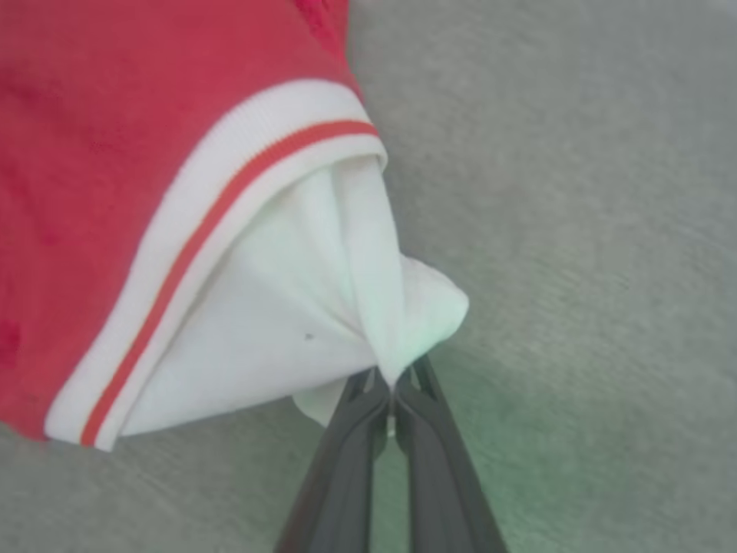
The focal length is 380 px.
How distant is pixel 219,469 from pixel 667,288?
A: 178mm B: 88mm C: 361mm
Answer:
A
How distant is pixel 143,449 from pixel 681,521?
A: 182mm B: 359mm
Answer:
A
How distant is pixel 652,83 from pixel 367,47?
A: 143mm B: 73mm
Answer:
A
